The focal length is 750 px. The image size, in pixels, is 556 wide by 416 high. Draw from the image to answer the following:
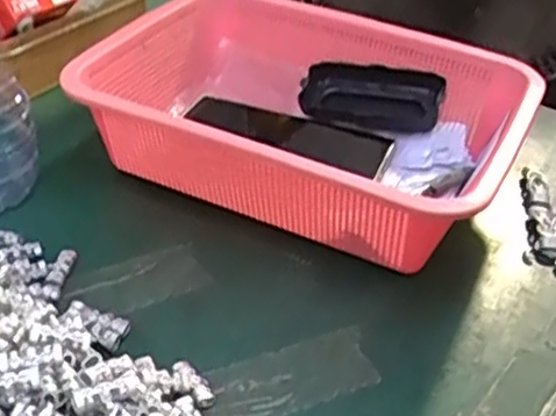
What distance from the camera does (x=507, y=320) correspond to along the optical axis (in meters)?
0.474

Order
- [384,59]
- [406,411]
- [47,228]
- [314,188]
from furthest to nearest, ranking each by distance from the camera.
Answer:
[384,59], [47,228], [314,188], [406,411]

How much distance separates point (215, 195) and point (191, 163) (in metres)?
0.032

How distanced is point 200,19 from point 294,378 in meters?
0.335

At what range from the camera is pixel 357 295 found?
1.554ft

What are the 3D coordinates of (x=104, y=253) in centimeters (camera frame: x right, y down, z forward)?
(-11.5, 3.0, 49.6)

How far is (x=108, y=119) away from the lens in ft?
1.683

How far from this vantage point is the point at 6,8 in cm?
57.8

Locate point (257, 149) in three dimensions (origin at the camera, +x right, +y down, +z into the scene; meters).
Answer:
(-0.012, -0.035, 0.453)

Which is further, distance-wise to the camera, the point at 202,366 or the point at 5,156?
the point at 5,156

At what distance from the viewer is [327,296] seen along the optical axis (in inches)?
18.54

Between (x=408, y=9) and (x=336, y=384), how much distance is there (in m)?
0.588

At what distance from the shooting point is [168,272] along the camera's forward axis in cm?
48.0

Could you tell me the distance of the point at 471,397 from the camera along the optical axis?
422mm

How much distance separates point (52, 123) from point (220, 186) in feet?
0.623

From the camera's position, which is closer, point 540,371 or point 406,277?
point 540,371

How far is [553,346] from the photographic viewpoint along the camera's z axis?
1.488ft

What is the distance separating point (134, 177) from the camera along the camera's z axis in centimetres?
55.3

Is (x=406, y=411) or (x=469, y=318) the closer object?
(x=406, y=411)

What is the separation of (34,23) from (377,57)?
0.279 m

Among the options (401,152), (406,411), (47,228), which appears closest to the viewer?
(406,411)

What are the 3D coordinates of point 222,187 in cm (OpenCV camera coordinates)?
(-3.7, -1.4, 50.9)

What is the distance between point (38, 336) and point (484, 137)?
13.97 inches
